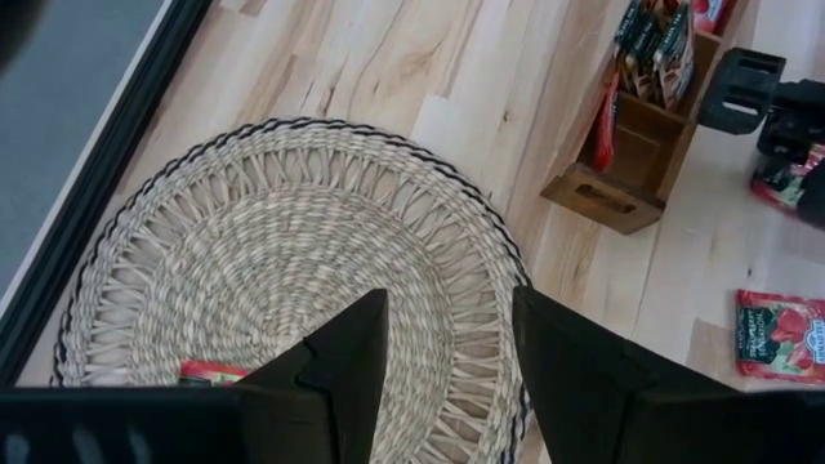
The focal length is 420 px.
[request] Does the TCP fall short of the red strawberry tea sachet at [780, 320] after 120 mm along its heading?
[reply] yes
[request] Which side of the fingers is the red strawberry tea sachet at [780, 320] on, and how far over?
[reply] right: 264 mm
